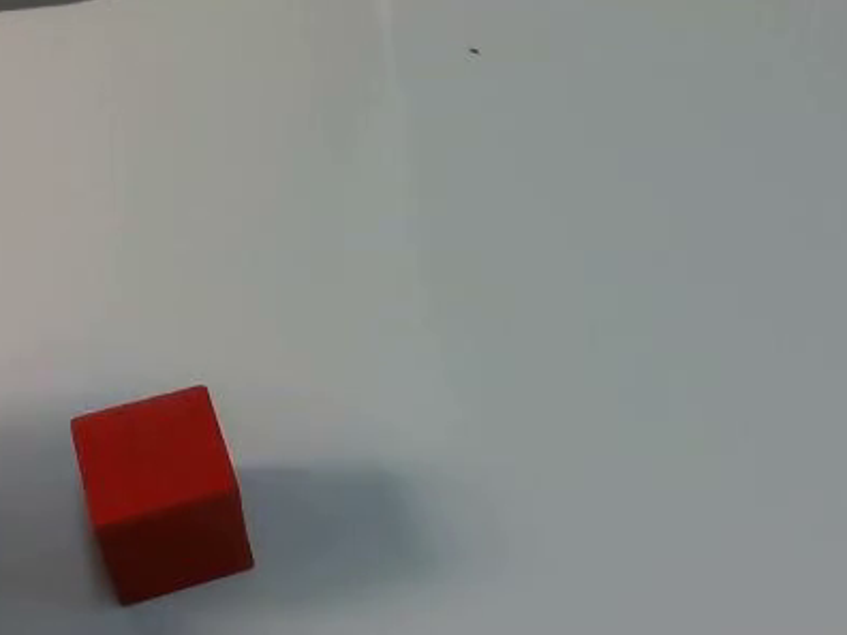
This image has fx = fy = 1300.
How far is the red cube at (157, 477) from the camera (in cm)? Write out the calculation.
Physical size ~ 6.7 cm
Endpoints: (138, 403), (186, 587)
Apparent size = sqrt((186 - 138)**2 + (587 - 403)**2) = 190 px
Depth = focal length * physical size / apparent size = 1300 * 6.7 / 190 = 45.8 cm
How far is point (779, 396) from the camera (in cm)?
51.6
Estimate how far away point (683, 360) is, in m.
0.53
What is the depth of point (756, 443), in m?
0.50
